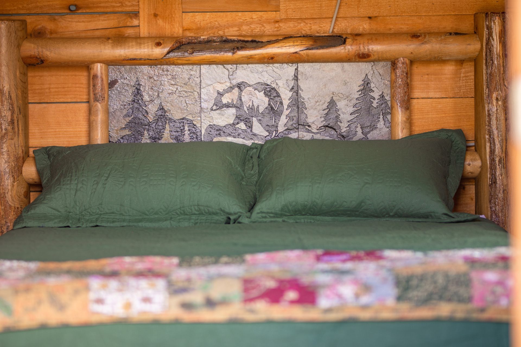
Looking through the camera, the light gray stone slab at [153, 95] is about 2.13 m away.
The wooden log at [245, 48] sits 2.09 m from the camera.
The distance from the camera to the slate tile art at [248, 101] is 2.14 m.
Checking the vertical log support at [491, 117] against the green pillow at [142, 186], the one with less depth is the green pillow.
